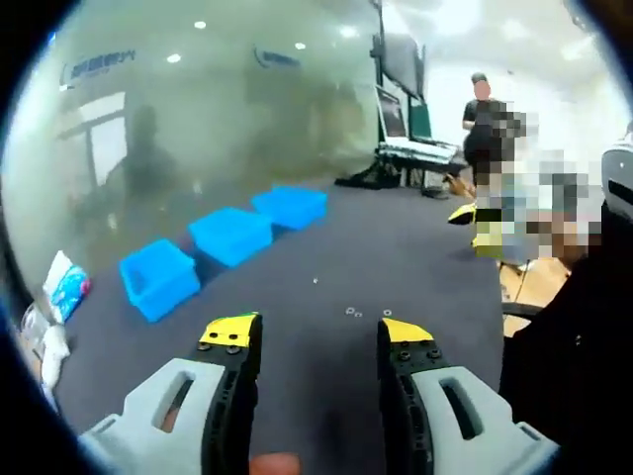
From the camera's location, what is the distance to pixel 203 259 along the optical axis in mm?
363

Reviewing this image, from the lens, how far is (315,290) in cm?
28.3

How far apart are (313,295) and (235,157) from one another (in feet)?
1.678

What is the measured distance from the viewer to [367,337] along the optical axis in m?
0.205

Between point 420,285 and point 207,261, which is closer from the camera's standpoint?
point 420,285

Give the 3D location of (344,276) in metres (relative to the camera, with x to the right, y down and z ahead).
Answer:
(0.032, 0.070, 0.307)

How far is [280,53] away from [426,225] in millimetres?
767

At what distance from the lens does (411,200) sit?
598 millimetres

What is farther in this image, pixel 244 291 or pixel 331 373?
pixel 244 291

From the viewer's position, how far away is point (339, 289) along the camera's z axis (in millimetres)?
281

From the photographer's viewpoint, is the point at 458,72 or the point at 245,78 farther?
the point at 458,72

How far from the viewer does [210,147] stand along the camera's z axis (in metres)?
0.505

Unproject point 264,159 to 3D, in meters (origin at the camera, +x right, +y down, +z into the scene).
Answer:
(-0.203, -0.240, 0.680)

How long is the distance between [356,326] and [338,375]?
0.221ft

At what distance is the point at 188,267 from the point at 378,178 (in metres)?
0.680

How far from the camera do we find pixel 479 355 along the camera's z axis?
15.0cm

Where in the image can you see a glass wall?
(198, 109)

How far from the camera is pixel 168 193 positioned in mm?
438
